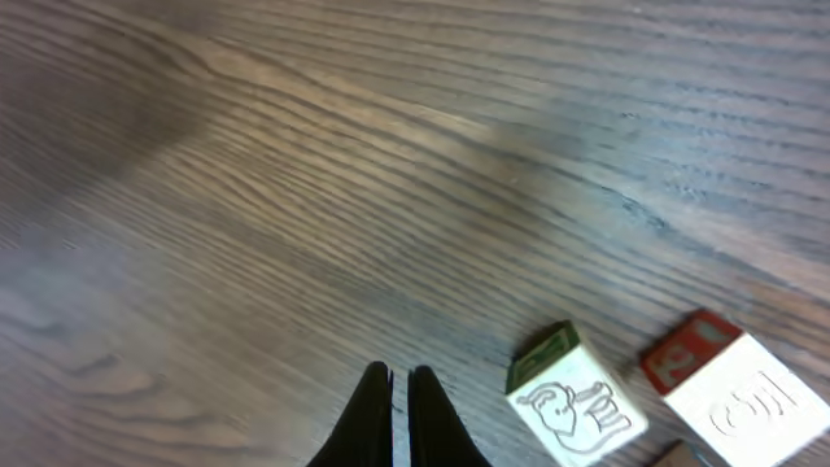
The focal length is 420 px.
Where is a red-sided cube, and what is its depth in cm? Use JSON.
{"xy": [733, 388], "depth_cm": 11.4}
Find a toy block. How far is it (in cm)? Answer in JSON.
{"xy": [603, 415], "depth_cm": 12.3}
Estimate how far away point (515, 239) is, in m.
0.16
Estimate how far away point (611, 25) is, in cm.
14.6
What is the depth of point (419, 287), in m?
0.17
